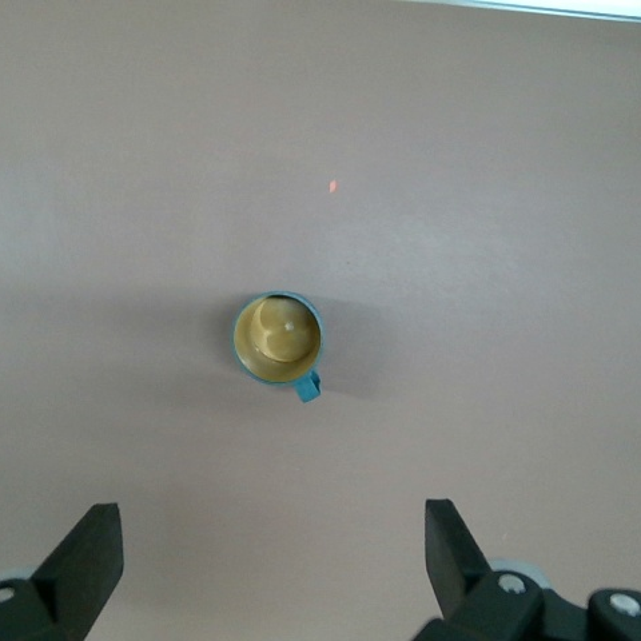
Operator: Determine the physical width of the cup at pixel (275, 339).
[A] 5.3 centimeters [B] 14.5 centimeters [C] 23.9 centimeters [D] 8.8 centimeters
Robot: [D] 8.8 centimeters
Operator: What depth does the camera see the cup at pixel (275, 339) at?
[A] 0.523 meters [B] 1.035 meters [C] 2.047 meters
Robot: [A] 0.523 meters
